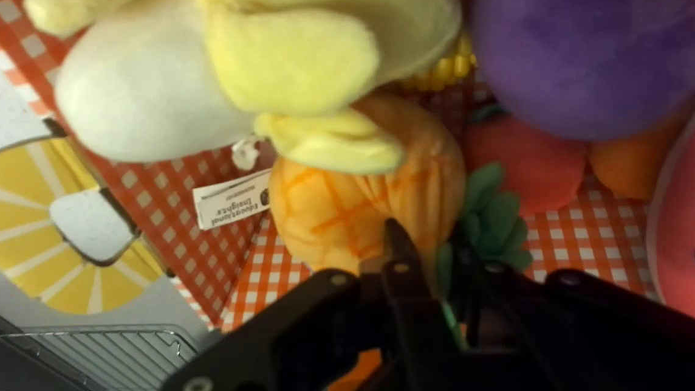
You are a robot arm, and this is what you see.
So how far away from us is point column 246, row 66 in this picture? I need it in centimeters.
roughly 11.4 centimeters
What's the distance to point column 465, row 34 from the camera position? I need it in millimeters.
roughly 155 millimeters
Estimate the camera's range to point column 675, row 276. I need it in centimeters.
roughly 16.0 centimeters
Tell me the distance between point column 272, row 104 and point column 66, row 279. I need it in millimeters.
roughly 101 millimeters
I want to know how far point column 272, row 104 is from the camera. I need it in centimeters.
roughly 12.2 centimeters
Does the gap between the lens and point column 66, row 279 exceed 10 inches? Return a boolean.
false
